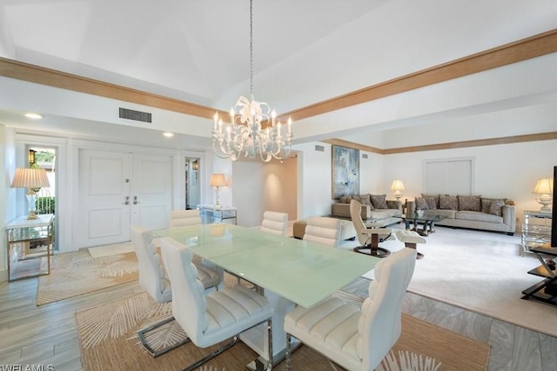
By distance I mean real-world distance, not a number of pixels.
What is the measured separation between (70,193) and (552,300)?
7.14 meters

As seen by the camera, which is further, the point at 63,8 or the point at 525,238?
the point at 525,238

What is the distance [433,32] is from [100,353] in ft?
14.3

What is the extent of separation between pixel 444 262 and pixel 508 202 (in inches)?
152

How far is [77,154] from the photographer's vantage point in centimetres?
443

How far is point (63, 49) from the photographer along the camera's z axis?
2.90 metres

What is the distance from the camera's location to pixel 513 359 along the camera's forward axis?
5.65 feet

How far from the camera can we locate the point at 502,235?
18.3 ft

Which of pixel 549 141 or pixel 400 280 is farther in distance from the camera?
pixel 549 141

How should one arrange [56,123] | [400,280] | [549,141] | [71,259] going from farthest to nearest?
1. [549,141]
2. [71,259]
3. [56,123]
4. [400,280]

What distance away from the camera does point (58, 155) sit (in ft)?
14.1

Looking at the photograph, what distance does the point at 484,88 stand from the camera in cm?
232

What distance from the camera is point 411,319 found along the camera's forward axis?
2272mm

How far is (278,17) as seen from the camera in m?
2.61

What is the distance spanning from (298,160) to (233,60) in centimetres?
297

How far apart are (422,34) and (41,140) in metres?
6.00

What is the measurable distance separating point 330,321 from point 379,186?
8.25 m

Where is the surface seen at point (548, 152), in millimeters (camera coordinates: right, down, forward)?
(6702, -813, 5751)

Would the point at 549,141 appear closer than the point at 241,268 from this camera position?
No

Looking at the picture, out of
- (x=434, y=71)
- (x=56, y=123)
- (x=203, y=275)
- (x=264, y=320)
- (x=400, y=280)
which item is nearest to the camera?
(x=400, y=280)

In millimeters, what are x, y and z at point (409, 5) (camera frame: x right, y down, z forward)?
(1384, -1892, 2470)

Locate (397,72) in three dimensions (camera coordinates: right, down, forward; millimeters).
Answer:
(1518, -1443, 2990)

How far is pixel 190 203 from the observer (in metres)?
5.96
